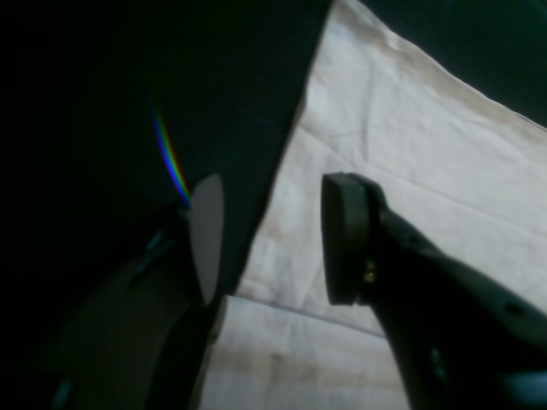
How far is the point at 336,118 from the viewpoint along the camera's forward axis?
0.788ft

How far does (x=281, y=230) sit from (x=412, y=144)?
136 millimetres

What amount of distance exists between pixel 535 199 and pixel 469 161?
0.087 meters

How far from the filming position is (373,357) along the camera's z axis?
0.774ft

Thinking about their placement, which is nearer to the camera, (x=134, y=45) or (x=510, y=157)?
(x=134, y=45)

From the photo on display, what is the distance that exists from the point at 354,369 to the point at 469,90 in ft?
0.861

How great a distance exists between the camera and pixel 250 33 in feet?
0.740

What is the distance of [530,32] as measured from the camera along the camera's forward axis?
12.04 inches

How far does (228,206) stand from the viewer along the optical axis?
0.702 ft

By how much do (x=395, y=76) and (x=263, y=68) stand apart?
11.3 cm

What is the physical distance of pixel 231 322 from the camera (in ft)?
0.686

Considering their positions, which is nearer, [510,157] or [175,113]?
[175,113]

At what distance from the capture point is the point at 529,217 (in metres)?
0.290

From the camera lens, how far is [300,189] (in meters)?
0.229

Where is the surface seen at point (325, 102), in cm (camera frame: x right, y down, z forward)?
(4.0, -7.9, 23.8)

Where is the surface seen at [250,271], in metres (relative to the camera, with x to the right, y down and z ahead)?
(-0.016, 0.047, 0.215)

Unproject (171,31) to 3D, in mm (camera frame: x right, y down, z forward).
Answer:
(-69, -117, 211)

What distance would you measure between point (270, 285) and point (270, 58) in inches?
6.50

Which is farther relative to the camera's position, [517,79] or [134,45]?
[517,79]

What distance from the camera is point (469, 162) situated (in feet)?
0.901

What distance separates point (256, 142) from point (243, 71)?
0.051m
